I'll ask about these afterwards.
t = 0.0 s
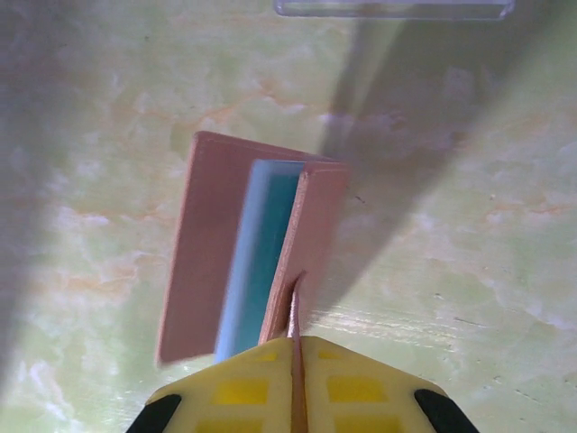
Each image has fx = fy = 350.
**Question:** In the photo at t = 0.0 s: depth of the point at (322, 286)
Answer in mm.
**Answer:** 191 millimeters

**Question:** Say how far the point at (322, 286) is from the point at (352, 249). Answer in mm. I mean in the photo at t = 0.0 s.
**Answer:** 27 millimeters

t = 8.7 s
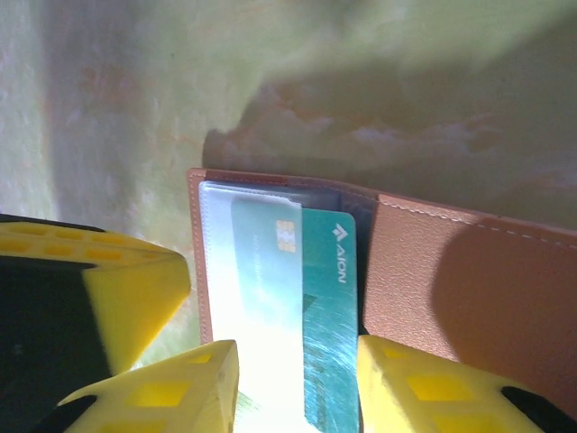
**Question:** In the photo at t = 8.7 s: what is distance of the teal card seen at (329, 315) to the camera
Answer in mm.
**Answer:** 116 millimeters

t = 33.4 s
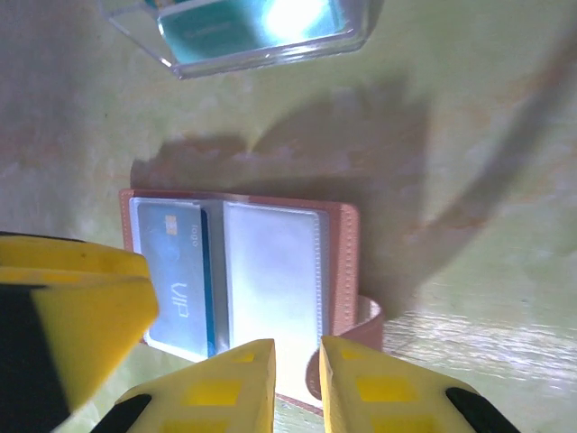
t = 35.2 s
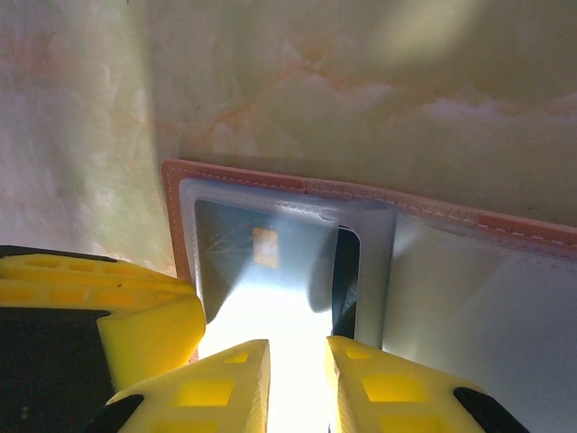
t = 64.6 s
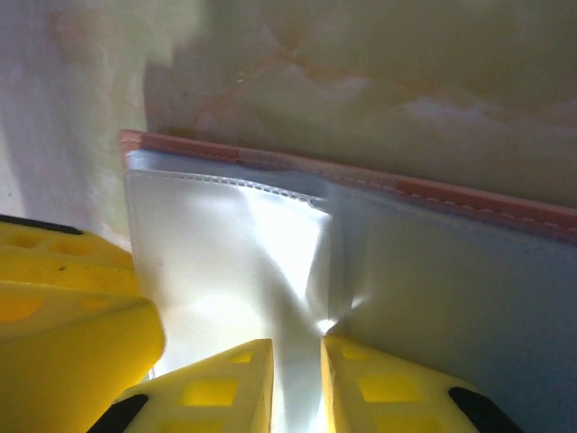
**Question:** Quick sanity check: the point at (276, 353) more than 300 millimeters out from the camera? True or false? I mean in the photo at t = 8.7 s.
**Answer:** false

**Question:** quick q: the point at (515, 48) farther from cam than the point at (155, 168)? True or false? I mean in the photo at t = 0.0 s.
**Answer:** false

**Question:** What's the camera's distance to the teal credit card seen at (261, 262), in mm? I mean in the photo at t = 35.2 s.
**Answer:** 109 millimeters

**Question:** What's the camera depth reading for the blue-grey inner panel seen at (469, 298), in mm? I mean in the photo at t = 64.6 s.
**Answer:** 66 millimeters

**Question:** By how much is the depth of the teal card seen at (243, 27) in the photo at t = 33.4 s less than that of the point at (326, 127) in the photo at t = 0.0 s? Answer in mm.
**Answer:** 24 millimeters

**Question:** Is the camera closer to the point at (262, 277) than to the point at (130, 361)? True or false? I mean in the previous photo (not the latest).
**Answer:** false

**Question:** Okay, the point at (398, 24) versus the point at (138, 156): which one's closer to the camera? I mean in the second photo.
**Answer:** the point at (398, 24)

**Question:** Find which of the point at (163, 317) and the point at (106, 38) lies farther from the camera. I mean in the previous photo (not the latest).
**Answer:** the point at (106, 38)

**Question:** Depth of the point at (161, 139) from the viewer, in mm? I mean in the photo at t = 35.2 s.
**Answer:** 125 millimeters

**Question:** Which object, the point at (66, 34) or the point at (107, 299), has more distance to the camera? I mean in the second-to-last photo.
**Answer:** the point at (66, 34)

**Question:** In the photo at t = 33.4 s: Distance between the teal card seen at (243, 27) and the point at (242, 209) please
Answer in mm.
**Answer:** 82 millimeters

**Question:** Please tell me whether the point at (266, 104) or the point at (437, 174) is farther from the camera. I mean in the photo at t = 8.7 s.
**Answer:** the point at (266, 104)

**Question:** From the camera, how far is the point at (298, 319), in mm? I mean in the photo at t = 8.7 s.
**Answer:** 126 millimeters

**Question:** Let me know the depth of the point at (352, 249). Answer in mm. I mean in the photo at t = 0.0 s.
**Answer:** 185 millimeters

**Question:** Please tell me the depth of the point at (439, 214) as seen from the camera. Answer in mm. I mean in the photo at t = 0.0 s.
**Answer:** 174 millimeters

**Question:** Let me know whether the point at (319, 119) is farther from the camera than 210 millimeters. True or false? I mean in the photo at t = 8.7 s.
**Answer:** false

